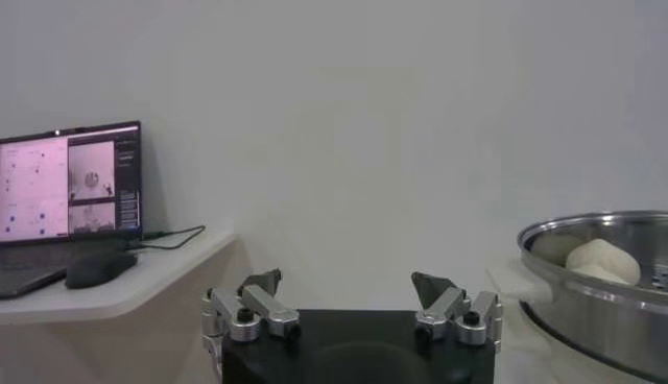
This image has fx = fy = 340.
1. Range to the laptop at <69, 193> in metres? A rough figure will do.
0.74
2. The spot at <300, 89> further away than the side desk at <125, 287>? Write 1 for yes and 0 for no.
1
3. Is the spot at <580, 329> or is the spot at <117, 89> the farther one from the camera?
spot at <117, 89>
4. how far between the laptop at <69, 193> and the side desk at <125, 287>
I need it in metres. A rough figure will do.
0.43
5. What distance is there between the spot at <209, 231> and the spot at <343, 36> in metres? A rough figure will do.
0.49
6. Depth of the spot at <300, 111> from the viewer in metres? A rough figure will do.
0.70
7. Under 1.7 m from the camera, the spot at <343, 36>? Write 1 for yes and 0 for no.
1
